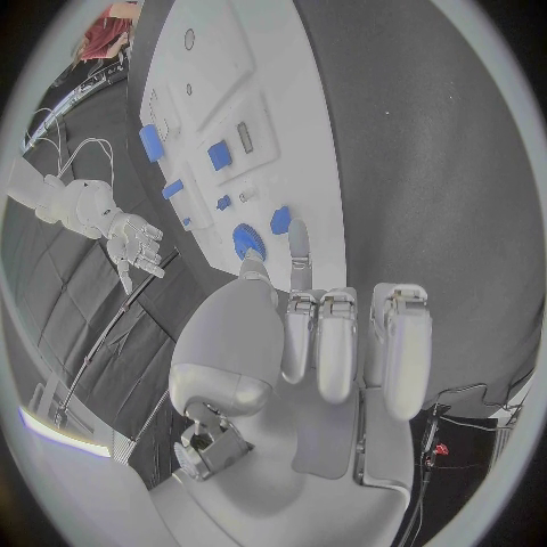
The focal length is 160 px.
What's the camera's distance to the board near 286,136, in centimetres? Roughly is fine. 11 cm
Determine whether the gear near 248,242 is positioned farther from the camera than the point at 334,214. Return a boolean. True
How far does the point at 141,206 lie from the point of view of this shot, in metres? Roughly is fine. 0.74 m
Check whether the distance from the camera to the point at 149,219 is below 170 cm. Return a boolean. True
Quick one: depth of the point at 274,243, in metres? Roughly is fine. 0.20 m
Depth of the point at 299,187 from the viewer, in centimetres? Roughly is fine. 13 cm
